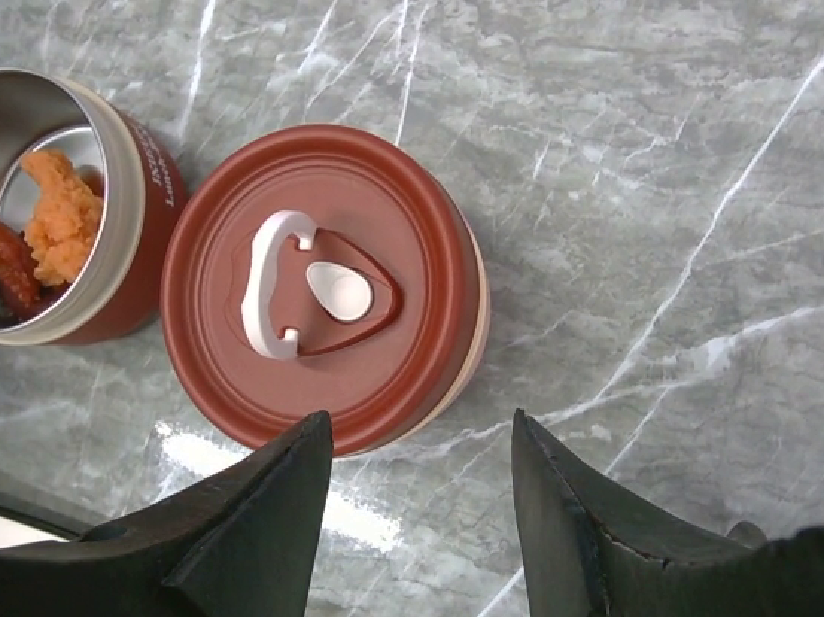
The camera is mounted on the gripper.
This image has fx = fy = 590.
The remaining forward travel before the fingers are even with the food at [61, 230] is 11.2 centimetres.
The approach-axis offset between the TCP and the container at [8, 112] is 16.8 centimetres.
Aligning the TCP with the food at [61, 230] requires a shift to the left.
To line the gripper up with the container at [8, 112], it needs to move 19.0 centimetres left.
